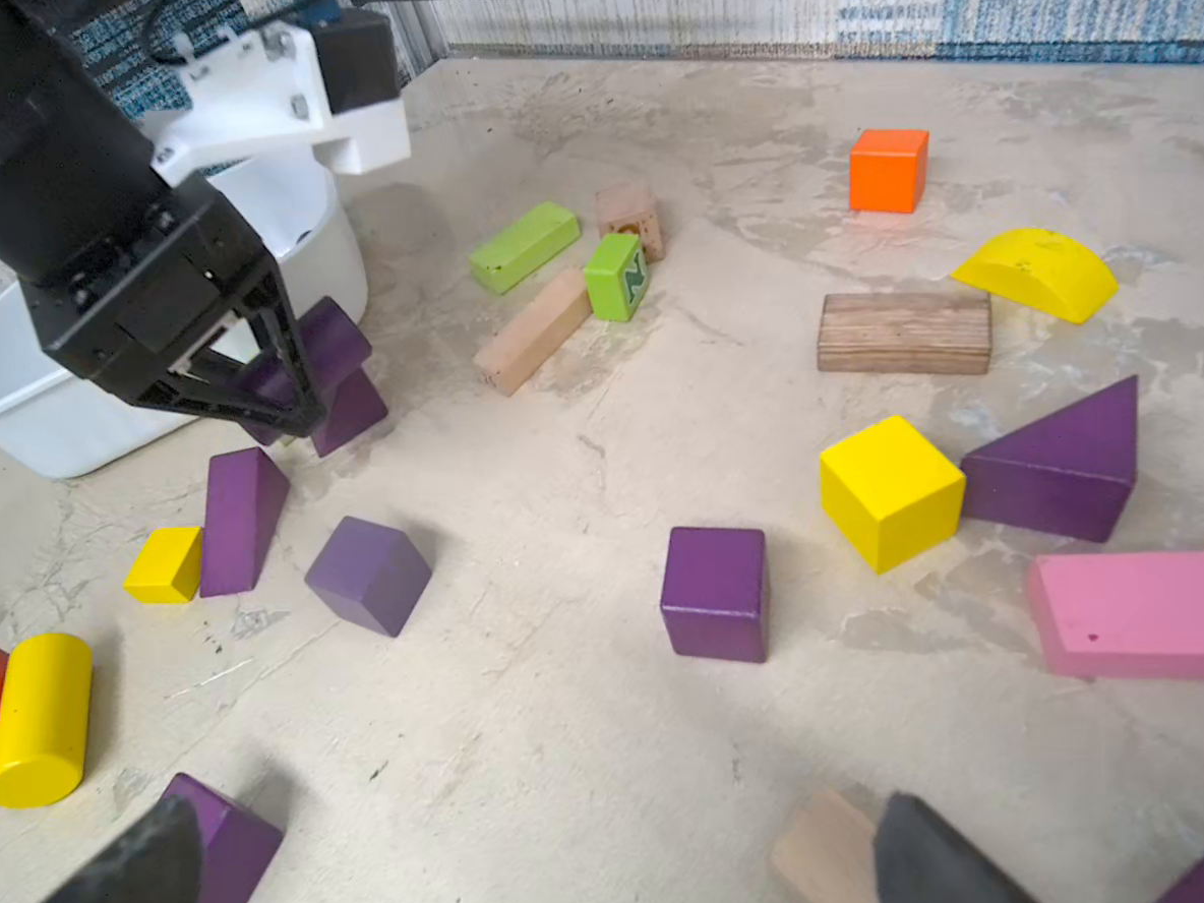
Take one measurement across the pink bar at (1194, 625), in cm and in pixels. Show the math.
Actual span ≈ 3.2 cm
Opposite edges: (1194, 552), (1194, 678)
Span in pixels = 678 − 552 = 126 px
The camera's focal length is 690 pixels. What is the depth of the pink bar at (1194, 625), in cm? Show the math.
Distance from the camera = focal length × actual span / span in pixels = 690 × 3.2 / 126 = 17.5 cm
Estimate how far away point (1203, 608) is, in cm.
17.9
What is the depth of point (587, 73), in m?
0.552
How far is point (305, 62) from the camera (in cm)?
22.6
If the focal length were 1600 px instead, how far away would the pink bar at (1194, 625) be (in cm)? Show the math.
Distance from the camera = focal length × actual span / span in pixels = 1600 × 3.2 / 126 = 40.6 cm
